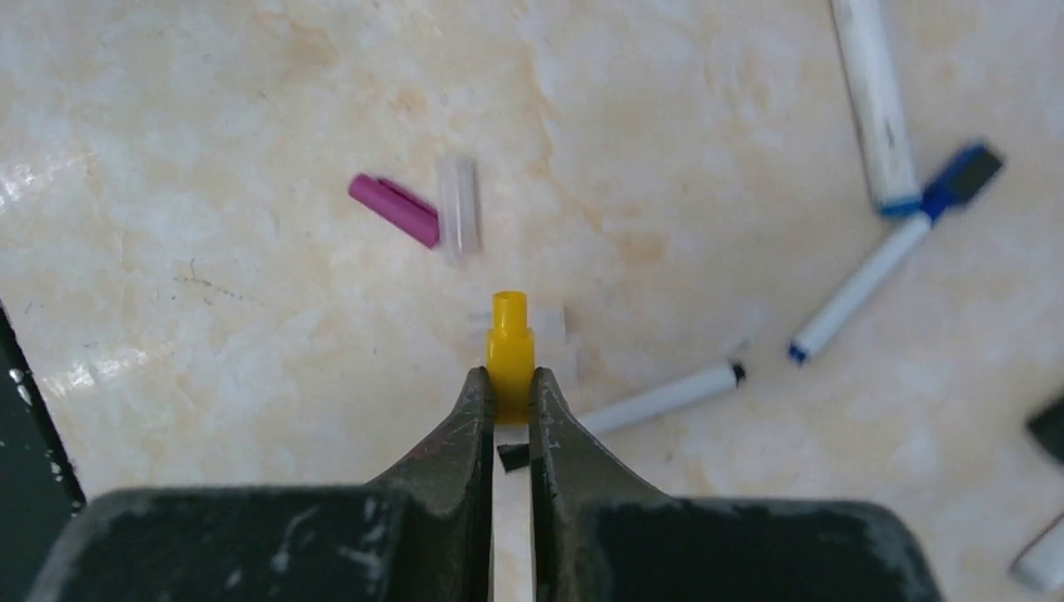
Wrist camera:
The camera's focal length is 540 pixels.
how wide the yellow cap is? 12 millimetres
